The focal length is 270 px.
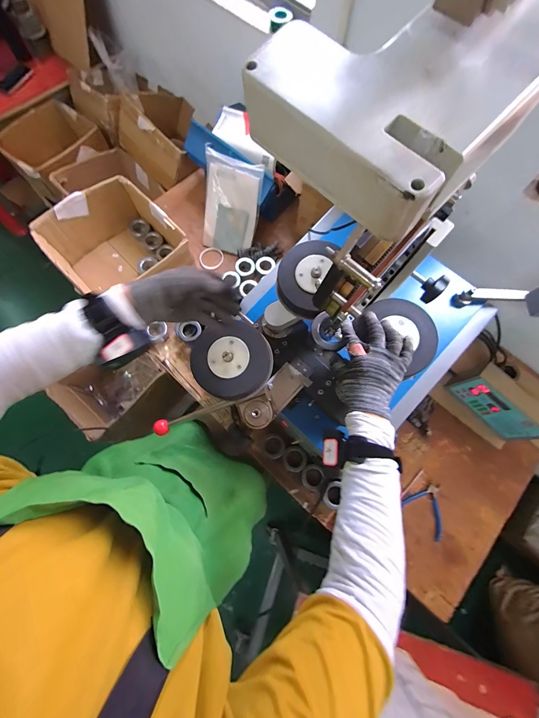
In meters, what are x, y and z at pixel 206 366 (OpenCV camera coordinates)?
(-0.106, 0.012, 0.463)

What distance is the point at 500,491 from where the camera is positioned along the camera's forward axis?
31.62 inches

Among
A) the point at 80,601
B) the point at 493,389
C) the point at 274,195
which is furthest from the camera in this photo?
the point at 274,195

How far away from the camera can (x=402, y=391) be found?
2.136 ft

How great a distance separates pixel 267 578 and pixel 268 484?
55.1 centimetres

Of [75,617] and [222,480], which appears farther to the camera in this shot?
[222,480]

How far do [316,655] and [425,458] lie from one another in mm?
734

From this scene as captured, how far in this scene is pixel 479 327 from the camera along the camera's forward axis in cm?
65.7

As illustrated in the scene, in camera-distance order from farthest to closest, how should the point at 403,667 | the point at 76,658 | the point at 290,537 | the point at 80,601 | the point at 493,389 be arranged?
the point at 290,537 > the point at 493,389 > the point at 403,667 > the point at 80,601 > the point at 76,658

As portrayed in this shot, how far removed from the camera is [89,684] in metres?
0.170

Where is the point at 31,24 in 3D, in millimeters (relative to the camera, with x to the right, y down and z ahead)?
(-959, -1353, 1110)

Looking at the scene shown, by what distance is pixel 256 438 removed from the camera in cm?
77.3

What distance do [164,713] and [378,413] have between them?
13.44 inches

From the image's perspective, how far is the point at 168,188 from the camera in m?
1.080

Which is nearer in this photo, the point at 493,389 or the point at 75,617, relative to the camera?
the point at 75,617

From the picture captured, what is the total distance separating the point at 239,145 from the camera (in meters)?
0.915

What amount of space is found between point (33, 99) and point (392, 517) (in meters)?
1.838

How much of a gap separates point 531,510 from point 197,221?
187.8cm

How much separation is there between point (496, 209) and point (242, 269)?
719 millimetres

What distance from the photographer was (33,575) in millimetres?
204

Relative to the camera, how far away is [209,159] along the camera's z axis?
33.73 inches

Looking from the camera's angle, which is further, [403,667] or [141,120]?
[141,120]

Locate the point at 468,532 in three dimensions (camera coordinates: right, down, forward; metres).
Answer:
(0.571, 0.499, 0.789)
